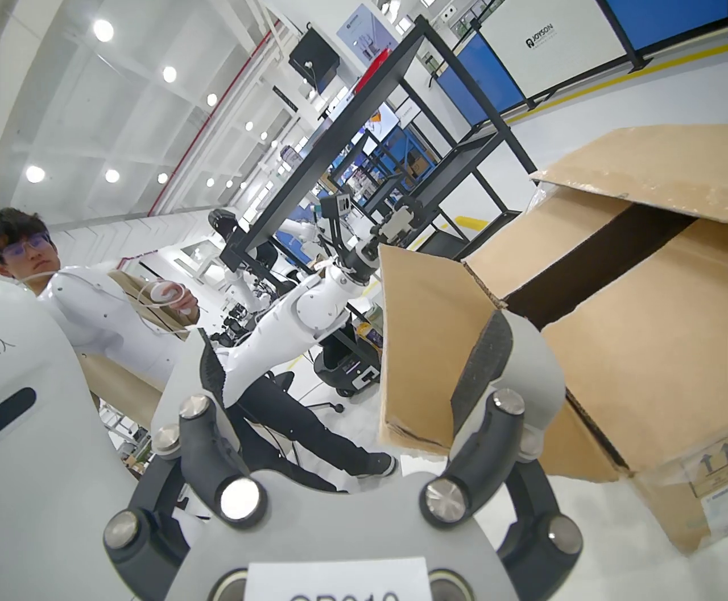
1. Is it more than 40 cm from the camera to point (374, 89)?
Yes
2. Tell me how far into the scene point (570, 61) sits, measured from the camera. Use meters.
Somewhere near 2.023 m.
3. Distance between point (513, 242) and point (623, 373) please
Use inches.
approx 7.8 in
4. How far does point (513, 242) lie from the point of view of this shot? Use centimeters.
Looks like 31.0 cm.
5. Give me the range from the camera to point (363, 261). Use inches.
It's roughly 17.5 in from the lens.
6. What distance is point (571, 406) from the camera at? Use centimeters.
Estimated at 16.5 cm.
